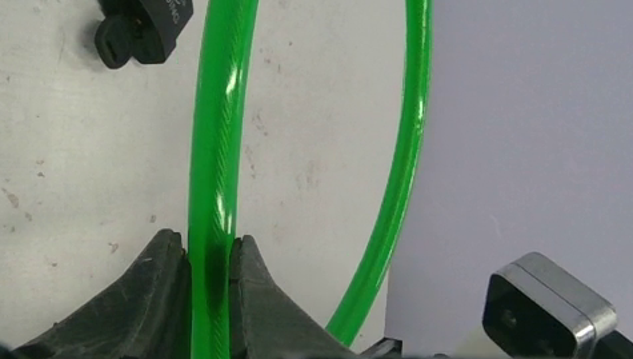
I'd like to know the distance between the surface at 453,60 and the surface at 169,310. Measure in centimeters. roughly 78.0 centimetres
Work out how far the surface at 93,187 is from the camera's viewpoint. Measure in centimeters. roughly 31.6 centimetres
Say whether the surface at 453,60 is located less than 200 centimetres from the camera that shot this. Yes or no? yes
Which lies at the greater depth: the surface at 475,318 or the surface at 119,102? the surface at 475,318
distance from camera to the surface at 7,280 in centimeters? roughly 26.9 centimetres
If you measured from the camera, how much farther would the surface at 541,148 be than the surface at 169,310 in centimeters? roughly 68.7 centimetres
